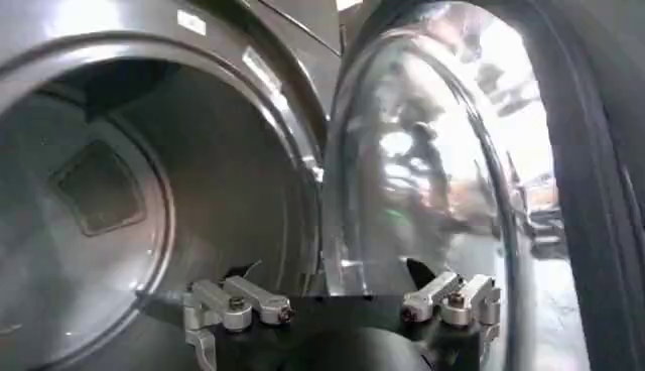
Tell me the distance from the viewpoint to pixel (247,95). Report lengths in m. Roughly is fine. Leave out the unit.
0.44
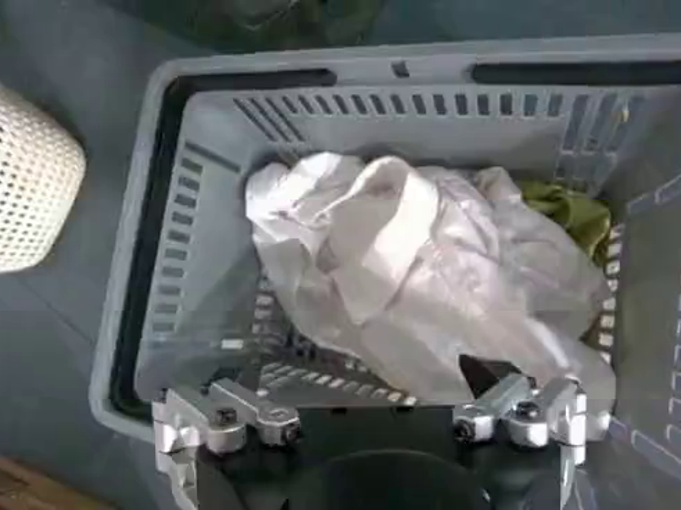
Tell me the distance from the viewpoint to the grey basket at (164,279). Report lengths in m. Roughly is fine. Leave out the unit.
0.40
